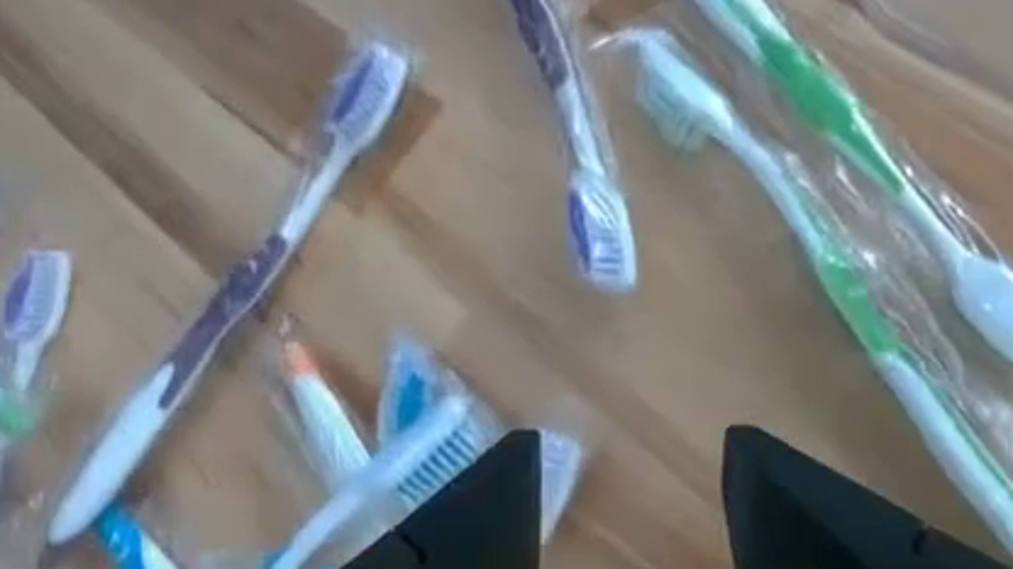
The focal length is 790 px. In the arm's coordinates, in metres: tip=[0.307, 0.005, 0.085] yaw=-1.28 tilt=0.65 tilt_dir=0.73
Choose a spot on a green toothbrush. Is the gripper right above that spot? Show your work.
Green toothbrush: at (997, 304)
Spot straight below the gripper: (730, 474)
Offset right in the picture ~ 0.062 m
Offset up in the picture ~ 0.037 m
Picture right, in the arm's axes = (cos(yaw), sin(yaw)) = (cos(-1.28), sin(-1.28)) = (0.287, -0.958)
Picture up, in the arm's axes = (-sin(yaw), cos(yaw)) = (0.958, 0.287)
Move = offset right * picture right + offset up * picture up = 0.062 * (0.287, -0.958) + 0.037 * (0.958, 0.287) = (0.053, -0.049) m
New position = tip + move = (0.307, 0.005) + (0.053, -0.049) = (0.360, -0.044) m
Distance to move = sqrt(0.053**2 + (-0.049)**2) = 0.072 m
Lined up (within 0.02 m)? 0.072 >= 0.02, so no
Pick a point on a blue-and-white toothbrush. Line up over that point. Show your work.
Blue-and-white toothbrush: at (367, 91)
Spot straight below the gripper: (730, 474)
Offset right in the picture ~ -0.107 m
Offset up in the picture ~ 0.118 m
Picture right, in the arm's axes = (cos(yaw), sin(yaw)) = (cos(-1.28), sin(-1.28)) = (0.287, -0.958)
Picture up, in the arm's axes = (-sin(yaw), cos(yaw)) = (0.958, 0.287)
Move = offset right * picture right + offset up * picture up = -0.107 * (0.287, -0.958) + 0.118 * (0.958, 0.287) = (0.082, 0.136) m
New position = tip + move = (0.307, 0.005) + (0.082, 0.136) = (0.389, 0.141) m
Distance to move = sqrt(0.082**2 + 0.136**2) = 0.159 m
Lined up before the move (within 0.02 m)? 0.159 >= 0.02, so no
